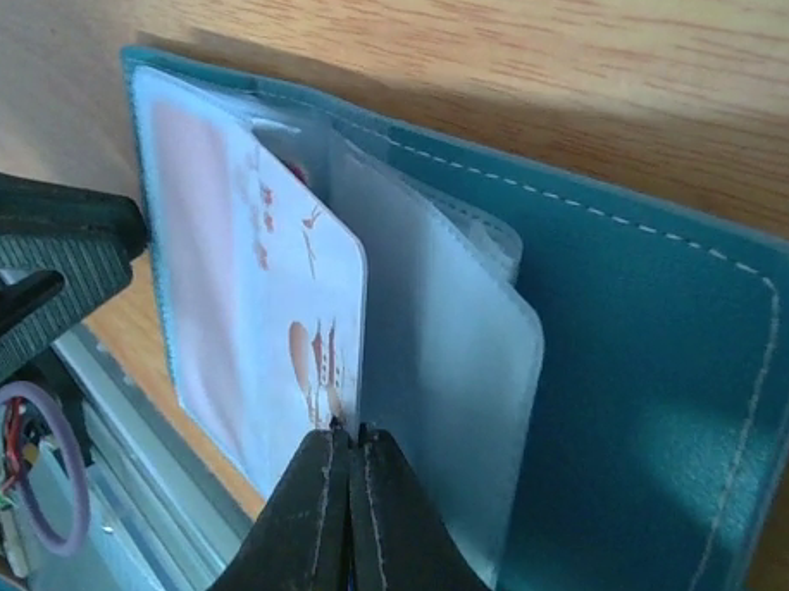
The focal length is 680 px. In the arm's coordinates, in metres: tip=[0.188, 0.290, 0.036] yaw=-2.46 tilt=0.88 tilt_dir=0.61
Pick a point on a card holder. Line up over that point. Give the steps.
Card holder: pixel (688, 319)
Going straight down, the gripper lands at: (418, 423)
Gap right in the picture ≈ 0.032 m
Gap up in the picture ≈ 0.030 m
Picture right, in the arm's axes = (cos(yaw), sin(yaw)) = (cos(-2.46), sin(-2.46)) = (-0.777, -0.630)
Picture up, in the arm's axes = (-sin(yaw), cos(yaw)) = (0.630, -0.777)
Move = gap right × picture right + gap up × picture up = 0.032 × (-0.777, -0.630) + 0.030 × (0.630, -0.777) = (-0.006, -0.043) m
Goal = tip + move = (0.188, 0.290) + (-0.006, -0.043) = (0.182, 0.247) m
Distance to move = √((-0.006)² + (-0.043)²) = 0.043 m
Lined up to begin with (within 0.02 m)? 0.043 ≥ 0.02, so no
